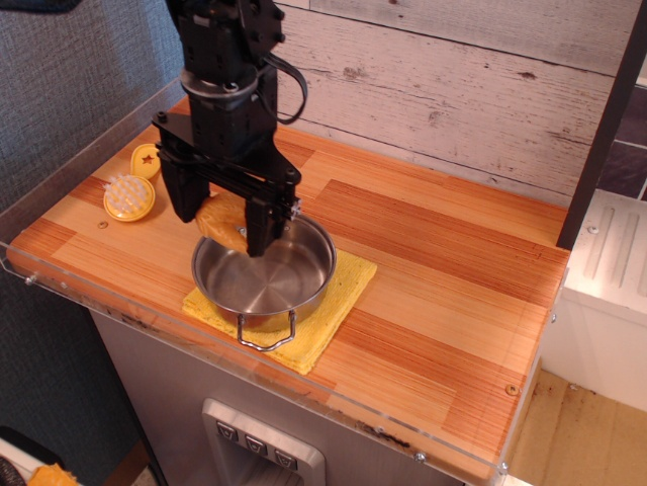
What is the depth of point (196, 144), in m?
0.346
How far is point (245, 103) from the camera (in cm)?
32.7
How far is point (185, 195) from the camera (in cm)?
38.8
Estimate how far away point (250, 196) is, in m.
0.347
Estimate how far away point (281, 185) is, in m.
0.345
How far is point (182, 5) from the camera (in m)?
0.303
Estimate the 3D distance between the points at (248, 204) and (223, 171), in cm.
2.9
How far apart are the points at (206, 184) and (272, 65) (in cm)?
10.3
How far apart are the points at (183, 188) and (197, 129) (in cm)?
5.6
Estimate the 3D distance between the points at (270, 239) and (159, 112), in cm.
10.1
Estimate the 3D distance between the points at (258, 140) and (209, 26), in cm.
7.9
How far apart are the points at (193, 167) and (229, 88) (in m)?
0.076
